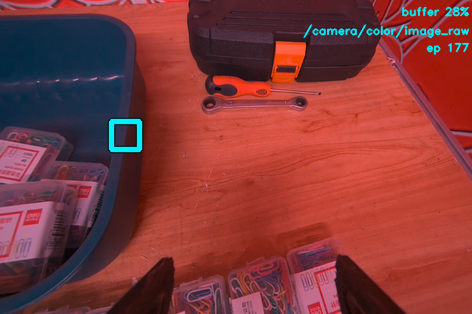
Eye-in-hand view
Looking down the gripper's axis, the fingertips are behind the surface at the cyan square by eight centimetres.
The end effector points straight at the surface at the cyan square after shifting ten centimetres left and three centimetres up.
